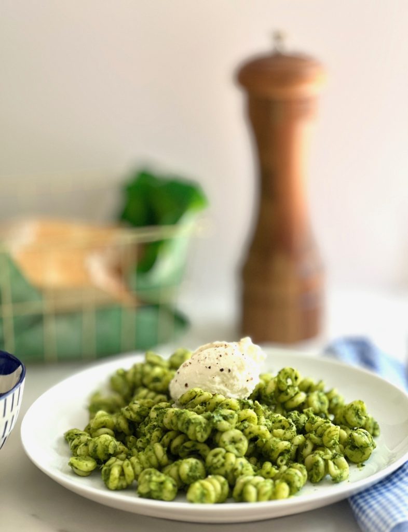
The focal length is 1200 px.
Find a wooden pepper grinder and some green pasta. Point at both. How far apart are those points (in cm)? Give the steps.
Wooden pepper grinder: pixel (282, 200), depth ≈ 99.3 cm
Green pasta: pixel (219, 436), depth ≈ 67.4 cm
Gap in the image plane ≈ 16.0 cm
Depth gap = 99.3 - 67.4 = 31.9 cm
Straight-line distance = √(gap in the image plane² + depth gap²) = √(16.0² + 31.9²) = 35.7 cm
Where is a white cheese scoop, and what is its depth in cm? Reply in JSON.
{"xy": [221, 369], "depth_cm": 71.7}
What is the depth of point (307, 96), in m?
0.96
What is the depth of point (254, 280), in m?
1.01
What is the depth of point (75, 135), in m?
1.14
